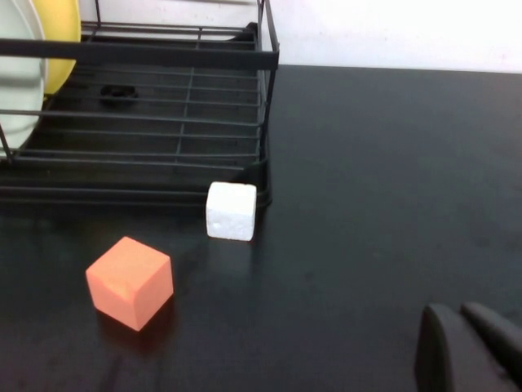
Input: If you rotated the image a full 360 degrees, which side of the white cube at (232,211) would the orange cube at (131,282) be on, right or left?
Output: left
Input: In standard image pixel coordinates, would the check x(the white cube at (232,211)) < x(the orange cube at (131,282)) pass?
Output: no
